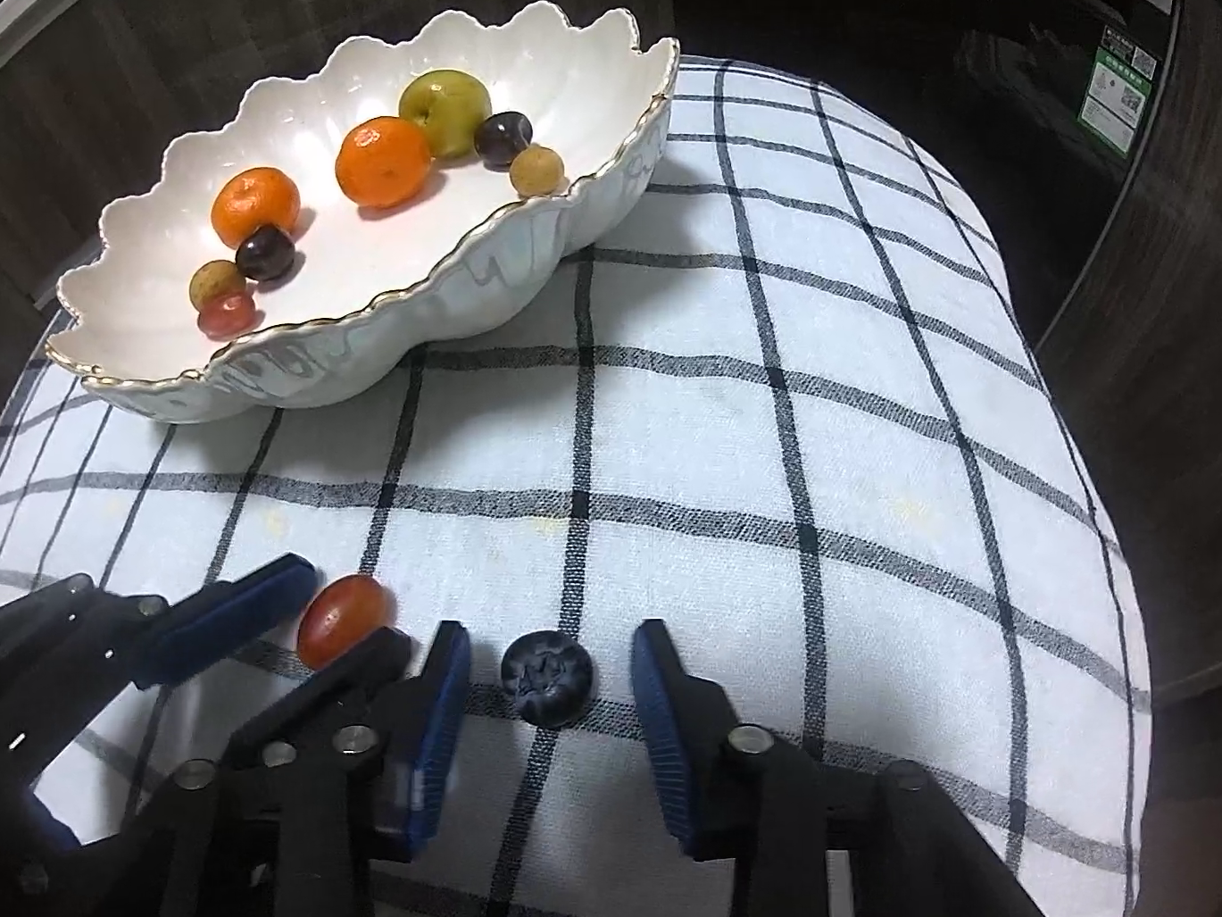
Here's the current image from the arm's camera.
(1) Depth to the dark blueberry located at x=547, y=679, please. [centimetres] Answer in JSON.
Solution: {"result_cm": 11.4}
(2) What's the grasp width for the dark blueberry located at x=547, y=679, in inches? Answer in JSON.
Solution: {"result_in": 0.8}
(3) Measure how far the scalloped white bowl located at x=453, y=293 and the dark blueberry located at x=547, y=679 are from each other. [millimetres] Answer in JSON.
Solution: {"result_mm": 90}
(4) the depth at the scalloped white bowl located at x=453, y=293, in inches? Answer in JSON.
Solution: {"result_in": 4.8}
